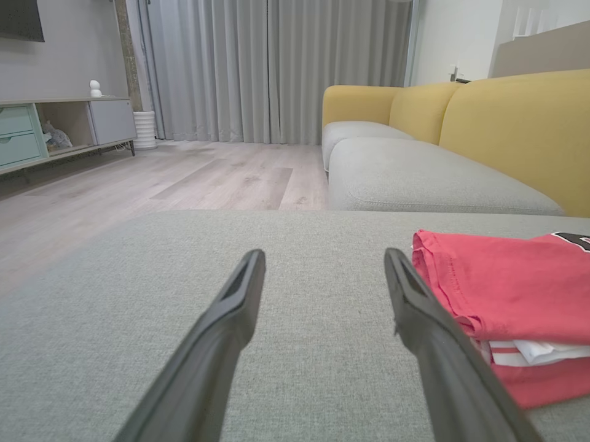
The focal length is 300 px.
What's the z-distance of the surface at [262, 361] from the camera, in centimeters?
about 21.0cm

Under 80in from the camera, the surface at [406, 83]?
nope

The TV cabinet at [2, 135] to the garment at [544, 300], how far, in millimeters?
about 2339mm

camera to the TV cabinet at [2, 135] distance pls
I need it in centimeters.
about 167.6cm

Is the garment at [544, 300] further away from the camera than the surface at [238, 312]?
yep

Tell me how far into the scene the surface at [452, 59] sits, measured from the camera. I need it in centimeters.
about 214.1cm

